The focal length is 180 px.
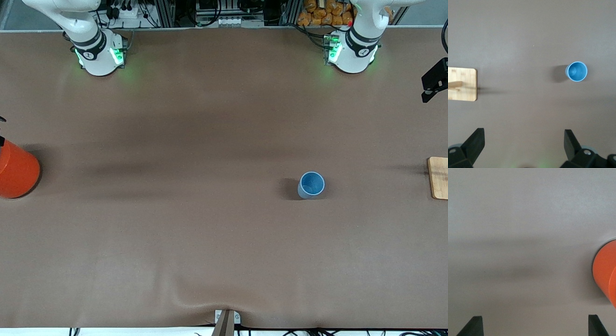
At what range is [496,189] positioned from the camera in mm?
546

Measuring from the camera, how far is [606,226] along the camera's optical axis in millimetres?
526

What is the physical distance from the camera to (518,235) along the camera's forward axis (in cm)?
56.4

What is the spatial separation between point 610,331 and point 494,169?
64.1 cm

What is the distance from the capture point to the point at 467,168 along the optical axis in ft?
1.786

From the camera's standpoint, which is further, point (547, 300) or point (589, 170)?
point (547, 300)

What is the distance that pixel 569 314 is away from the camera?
593 mm

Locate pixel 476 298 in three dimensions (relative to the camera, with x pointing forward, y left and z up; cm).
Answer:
(62.0, 18.7, -15.6)

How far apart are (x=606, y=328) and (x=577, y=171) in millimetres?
515

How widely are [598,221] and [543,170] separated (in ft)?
0.731

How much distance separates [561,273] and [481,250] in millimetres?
268

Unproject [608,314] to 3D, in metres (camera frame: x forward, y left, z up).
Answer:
(0.577, -0.256, -0.210)

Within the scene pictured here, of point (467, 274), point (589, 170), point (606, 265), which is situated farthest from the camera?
point (467, 274)

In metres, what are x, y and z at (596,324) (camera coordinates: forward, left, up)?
(0.132, -0.049, -0.055)

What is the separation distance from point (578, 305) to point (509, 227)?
0.339 meters

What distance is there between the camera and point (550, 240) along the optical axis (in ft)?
1.818

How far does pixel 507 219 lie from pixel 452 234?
18.4 centimetres

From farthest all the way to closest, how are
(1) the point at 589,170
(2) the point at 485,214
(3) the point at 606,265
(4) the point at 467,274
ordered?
(4) the point at 467,274 > (2) the point at 485,214 > (1) the point at 589,170 > (3) the point at 606,265

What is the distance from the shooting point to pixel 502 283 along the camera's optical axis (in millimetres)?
599

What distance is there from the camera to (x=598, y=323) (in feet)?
0.415

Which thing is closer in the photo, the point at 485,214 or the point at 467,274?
the point at 485,214

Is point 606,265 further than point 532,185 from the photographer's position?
No

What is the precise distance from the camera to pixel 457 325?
0.649m
